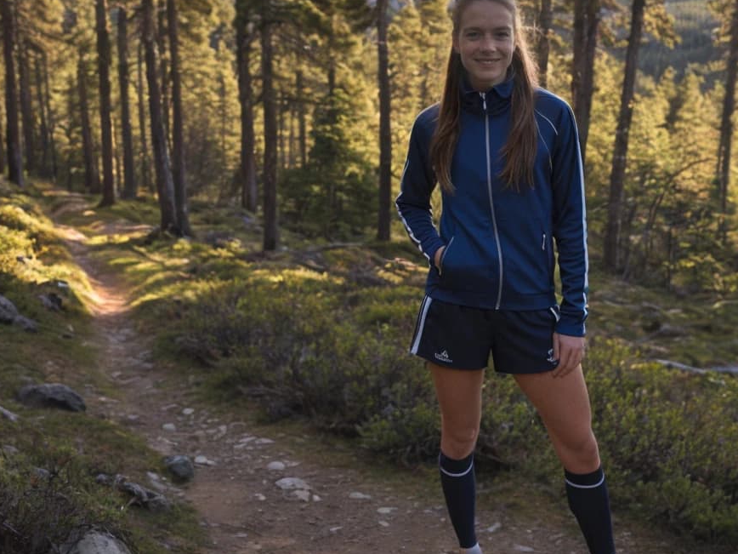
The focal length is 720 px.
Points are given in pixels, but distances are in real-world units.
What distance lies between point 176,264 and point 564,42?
16160 mm

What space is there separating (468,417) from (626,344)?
9943mm

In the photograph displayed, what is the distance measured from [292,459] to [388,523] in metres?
1.39

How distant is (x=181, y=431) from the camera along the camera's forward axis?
686cm

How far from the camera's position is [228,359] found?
8083 millimetres

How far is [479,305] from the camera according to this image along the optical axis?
3219 mm

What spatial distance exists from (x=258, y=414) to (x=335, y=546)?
261 centimetres

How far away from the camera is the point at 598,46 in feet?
76.6

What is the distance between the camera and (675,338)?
15001 millimetres

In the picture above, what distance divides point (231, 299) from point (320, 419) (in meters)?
4.12

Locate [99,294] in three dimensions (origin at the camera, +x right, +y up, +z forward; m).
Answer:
(-5.22, -0.32, 13.84)

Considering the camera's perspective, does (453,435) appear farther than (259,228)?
No

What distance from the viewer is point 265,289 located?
443 inches

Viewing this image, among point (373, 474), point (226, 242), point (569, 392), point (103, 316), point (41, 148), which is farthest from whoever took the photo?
point (41, 148)

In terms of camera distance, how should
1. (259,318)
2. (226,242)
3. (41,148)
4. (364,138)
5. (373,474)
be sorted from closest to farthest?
(373,474) < (259,318) < (226,242) < (364,138) < (41,148)

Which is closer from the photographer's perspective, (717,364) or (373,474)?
(373,474)

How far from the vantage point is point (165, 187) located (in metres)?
21.5

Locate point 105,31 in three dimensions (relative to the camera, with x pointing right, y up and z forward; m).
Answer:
(-9.36, 8.68, 25.05)

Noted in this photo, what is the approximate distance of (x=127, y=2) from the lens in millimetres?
22285

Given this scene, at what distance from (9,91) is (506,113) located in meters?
25.7

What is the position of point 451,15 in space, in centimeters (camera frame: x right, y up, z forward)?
(41, 130, 354)

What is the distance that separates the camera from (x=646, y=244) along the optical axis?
1144 inches

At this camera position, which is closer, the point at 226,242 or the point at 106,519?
the point at 106,519
